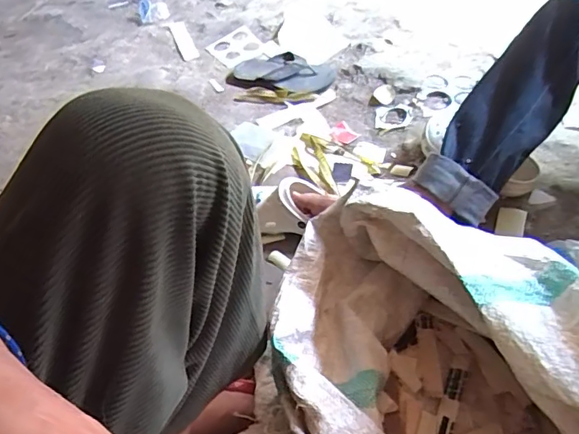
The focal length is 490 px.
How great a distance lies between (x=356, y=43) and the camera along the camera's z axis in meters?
1.263

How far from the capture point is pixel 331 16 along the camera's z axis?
1.358 m

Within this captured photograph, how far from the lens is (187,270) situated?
0.280 metres

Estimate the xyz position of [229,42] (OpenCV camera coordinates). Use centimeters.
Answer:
(-16.5, -48.0, 135.0)

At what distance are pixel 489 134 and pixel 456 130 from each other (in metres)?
0.048

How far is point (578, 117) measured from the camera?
1.016m

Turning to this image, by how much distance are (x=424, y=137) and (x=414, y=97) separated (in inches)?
6.84

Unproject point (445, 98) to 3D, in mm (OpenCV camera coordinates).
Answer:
(331, -253, 1077)

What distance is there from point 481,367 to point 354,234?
0.669 feet

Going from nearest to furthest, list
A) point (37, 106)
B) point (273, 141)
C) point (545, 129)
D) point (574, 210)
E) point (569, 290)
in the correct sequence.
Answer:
point (569, 290), point (545, 129), point (574, 210), point (273, 141), point (37, 106)

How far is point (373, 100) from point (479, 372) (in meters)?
0.731

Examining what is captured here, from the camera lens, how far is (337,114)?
1145mm

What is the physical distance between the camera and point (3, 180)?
1.075 m

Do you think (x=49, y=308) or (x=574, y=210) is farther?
(x=574, y=210)

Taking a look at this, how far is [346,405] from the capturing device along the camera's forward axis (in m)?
0.461

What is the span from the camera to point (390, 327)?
58.8 centimetres

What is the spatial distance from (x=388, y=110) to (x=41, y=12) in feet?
3.866

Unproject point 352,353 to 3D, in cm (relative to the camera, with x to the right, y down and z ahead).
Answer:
(6.6, 14.5, 53.0)

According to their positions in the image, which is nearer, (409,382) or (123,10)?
(409,382)

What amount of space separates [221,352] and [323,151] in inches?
26.89

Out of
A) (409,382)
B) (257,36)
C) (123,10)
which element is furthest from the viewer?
(123,10)

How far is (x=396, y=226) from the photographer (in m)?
0.543
